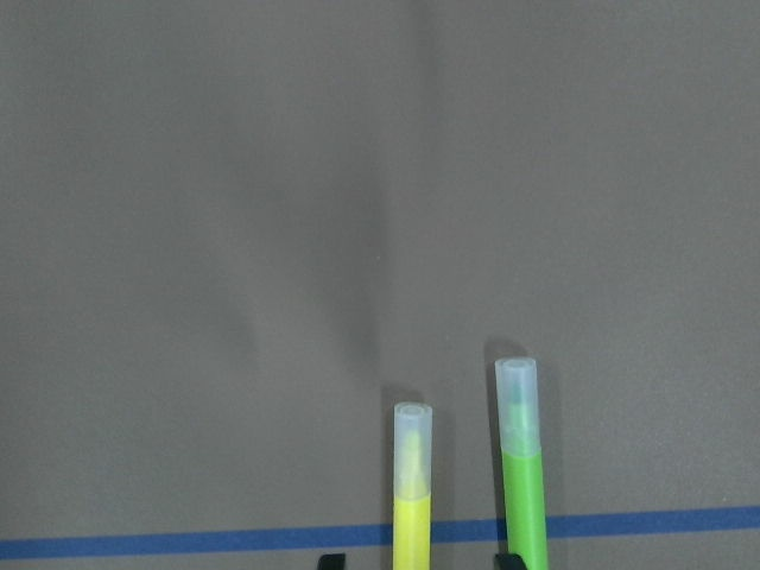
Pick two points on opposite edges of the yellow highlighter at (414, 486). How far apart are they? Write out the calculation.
Actual span ≈ 1.5 cm
Edge pixels: (394, 486), (430, 486)
Apparent span = 430 - 394 = 36 px
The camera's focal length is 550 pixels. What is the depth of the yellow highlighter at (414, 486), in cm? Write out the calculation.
Depth = focal length · actual span / apparent span = 550 · 1.5 / 36 = 22.9 cm
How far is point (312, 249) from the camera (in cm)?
22.0
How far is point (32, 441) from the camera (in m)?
0.245
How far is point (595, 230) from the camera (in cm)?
21.0
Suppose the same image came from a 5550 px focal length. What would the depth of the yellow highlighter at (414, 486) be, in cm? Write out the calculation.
Depth = focal length · actual span / apparent span = 5550 · 1.5 / 36 = 231.2 cm
